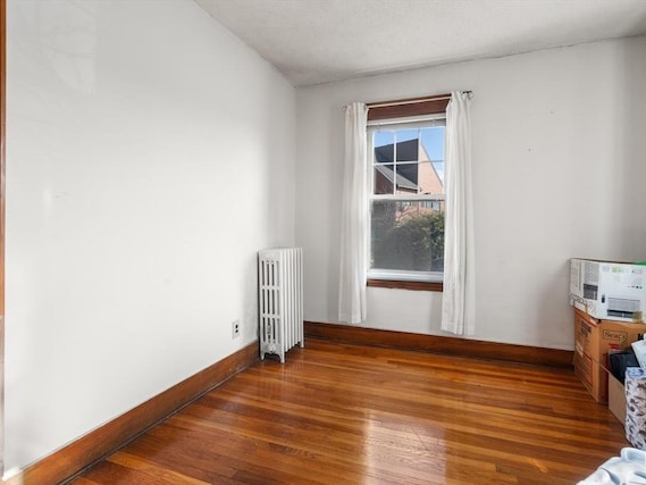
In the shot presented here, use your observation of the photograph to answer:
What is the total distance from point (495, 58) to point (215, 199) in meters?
2.60

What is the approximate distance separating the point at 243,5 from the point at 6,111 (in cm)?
155

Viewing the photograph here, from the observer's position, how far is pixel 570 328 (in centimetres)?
272

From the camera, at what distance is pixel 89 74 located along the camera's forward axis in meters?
1.62

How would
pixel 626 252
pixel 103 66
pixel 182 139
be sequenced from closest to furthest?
1. pixel 103 66
2. pixel 182 139
3. pixel 626 252

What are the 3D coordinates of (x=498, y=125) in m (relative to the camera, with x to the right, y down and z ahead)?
(1.49, -0.99, 2.88)

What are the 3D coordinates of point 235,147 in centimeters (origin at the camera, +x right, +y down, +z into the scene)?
(-68, -74, 266)

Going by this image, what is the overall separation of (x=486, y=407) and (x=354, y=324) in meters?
1.43

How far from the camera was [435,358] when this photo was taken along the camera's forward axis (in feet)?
9.77

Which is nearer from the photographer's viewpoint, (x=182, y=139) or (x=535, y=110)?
(x=182, y=139)

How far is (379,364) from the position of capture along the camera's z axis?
112 inches

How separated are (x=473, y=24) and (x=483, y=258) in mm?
1797

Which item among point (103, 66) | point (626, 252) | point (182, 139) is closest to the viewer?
point (103, 66)

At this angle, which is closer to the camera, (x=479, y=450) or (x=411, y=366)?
(x=479, y=450)

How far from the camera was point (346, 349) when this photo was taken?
3208 mm

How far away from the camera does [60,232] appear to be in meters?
1.52

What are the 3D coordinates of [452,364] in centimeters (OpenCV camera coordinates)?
(108, 102, 285)

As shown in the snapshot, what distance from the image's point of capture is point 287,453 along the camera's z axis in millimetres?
1697

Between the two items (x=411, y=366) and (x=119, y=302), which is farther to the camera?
(x=411, y=366)

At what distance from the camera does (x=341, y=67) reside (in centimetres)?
310

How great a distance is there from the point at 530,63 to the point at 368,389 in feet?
9.47

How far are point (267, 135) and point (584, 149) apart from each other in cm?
261

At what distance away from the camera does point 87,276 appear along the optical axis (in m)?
1.63
